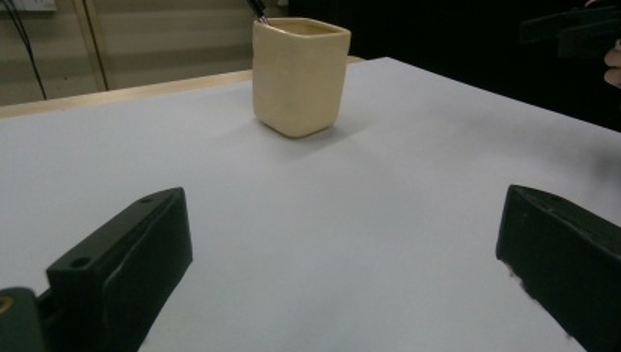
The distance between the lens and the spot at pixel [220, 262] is 8.5 in.
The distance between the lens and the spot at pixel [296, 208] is 10.6 in.
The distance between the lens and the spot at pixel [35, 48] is 43.7 in.
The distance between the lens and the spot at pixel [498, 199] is 12.2 in.
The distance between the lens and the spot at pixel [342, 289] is 8.2 in.
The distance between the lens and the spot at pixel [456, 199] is 11.9 in.
